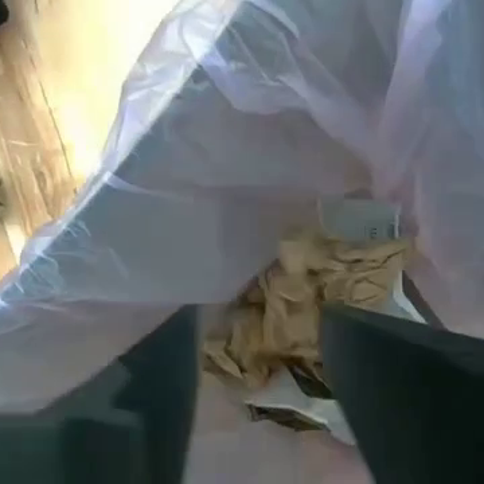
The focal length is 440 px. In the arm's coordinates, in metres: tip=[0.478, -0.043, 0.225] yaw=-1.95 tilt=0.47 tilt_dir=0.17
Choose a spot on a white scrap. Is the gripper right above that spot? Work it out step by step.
White scrap: at (362, 218)
Spot straight below the gripper: (292, 292)
Offset right in the image ≈ 0.032 m
Offset up in the image ≈ 0.034 m
Image right, in the arm's axes = (cos(yaw), sin(yaw)) = (cos(-1.95), sin(-1.95)) = (-0.370, -0.929)
Image up, in the arm's axes = (-sin(yaw), cos(yaw)) = (0.929, -0.370)
Move = offset right × image right + offset up × image up = 0.032 × (-0.370, -0.929) + 0.034 × (0.929, -0.370) = (0.020, -0.042) m
Target = tip + move = (0.478, -0.043) + (0.020, -0.042) = (0.498, -0.085) m
Distance to move = √(0.020² + (-0.042)²) = 0.047 m
Lined up (within 0.02 m)? 0.047 ≥ 0.02, so no
